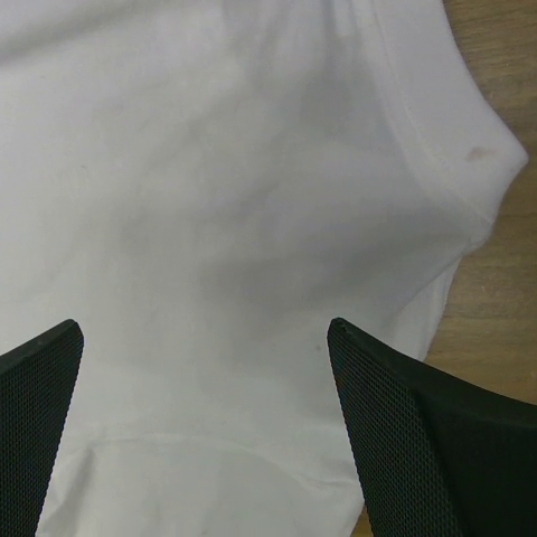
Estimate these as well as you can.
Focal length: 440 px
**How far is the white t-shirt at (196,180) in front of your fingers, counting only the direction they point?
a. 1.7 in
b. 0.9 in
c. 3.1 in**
c.

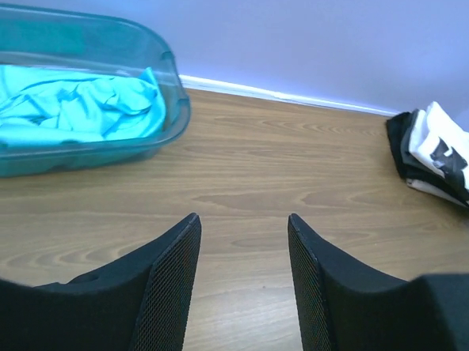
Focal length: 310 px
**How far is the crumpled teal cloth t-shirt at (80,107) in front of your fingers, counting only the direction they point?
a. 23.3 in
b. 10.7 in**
b.

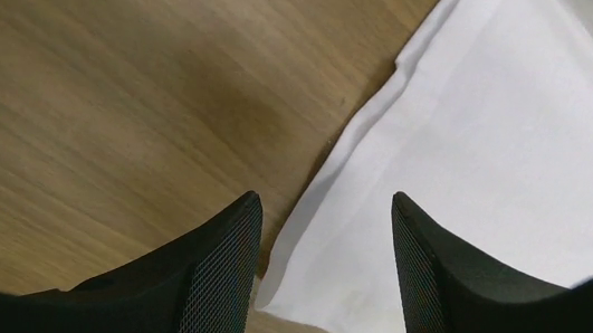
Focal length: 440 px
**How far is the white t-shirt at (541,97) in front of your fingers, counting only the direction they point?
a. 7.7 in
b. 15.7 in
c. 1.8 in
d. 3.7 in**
d.

